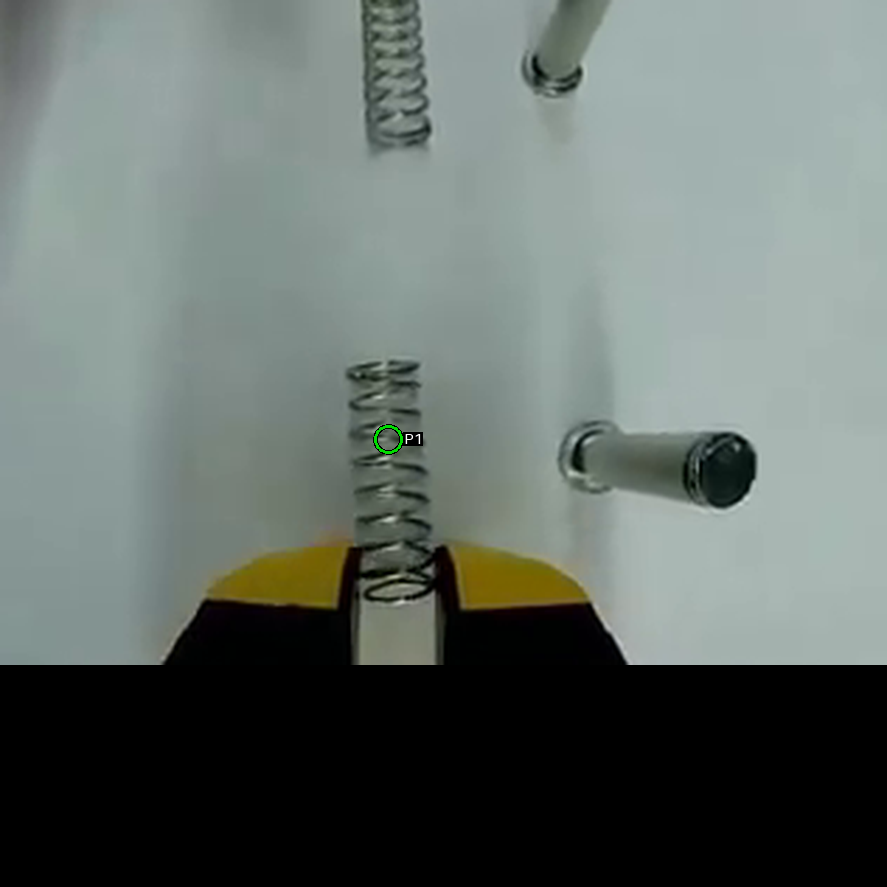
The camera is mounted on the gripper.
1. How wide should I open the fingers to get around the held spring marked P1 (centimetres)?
1.6 centimetres
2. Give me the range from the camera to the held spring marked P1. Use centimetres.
12.7 centimetres
